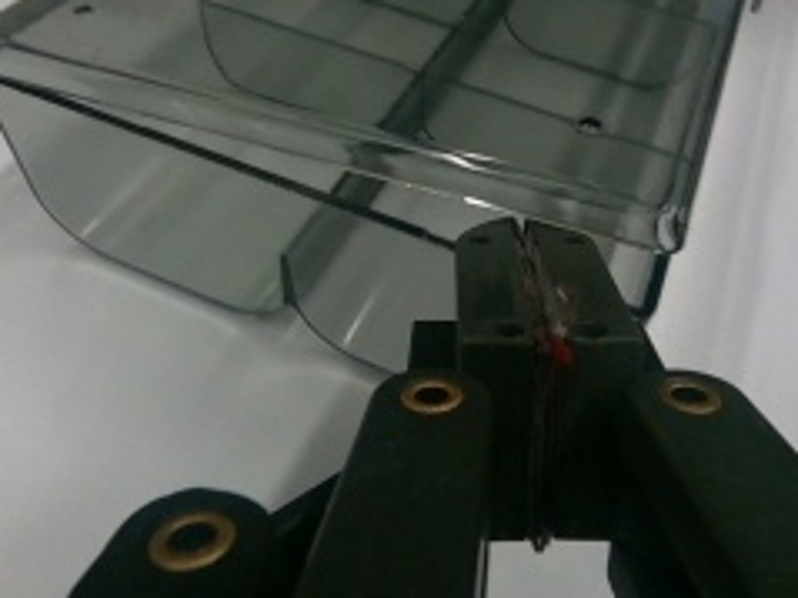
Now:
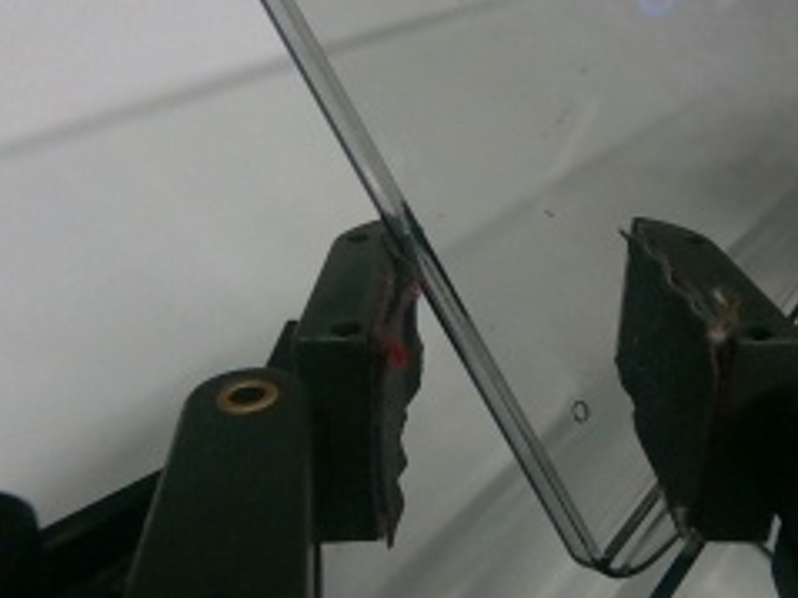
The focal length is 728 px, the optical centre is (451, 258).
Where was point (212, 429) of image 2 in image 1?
on the gripper
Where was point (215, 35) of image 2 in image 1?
out of view
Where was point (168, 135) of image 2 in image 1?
out of view
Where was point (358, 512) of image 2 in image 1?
on the gripper
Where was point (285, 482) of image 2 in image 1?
on the gripper
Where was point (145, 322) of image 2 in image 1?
out of view
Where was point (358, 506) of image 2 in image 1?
on the gripper
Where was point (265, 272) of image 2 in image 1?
out of view
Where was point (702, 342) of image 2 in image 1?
on the gripper
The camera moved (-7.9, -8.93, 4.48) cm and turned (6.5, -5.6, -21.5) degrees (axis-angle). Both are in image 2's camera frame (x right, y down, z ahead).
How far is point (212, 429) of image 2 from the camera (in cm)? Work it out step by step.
In image 1: it moves with the camera, so can't triangulate
Estimated depth ≈ 6.5 cm
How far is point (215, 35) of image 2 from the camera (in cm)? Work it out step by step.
In image 1: out of view, so can't triangulate
Estimated depth ≈ 22.4 cm
